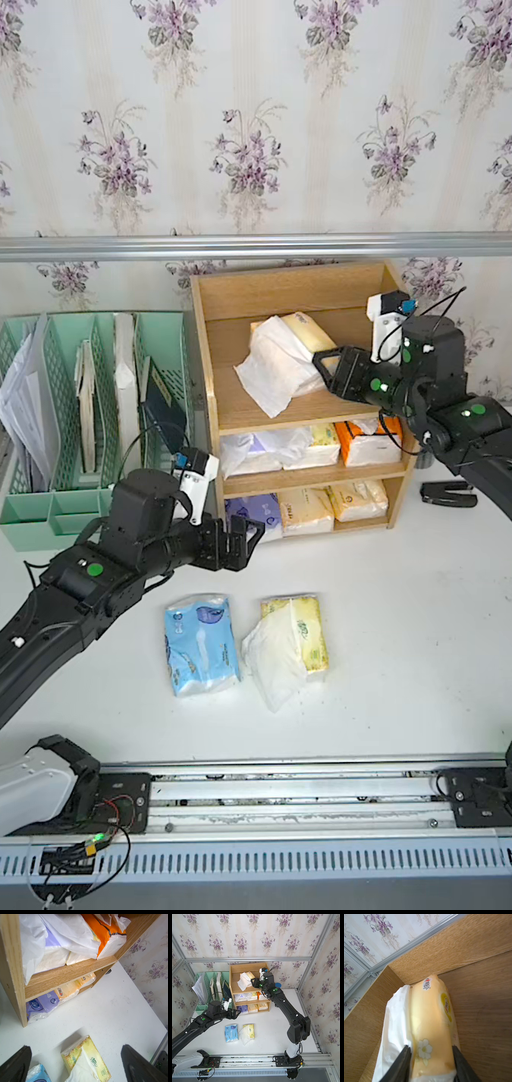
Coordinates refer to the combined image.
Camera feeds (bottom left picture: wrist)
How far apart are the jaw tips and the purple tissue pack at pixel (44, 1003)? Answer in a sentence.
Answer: I'd put it at 0.19 metres.
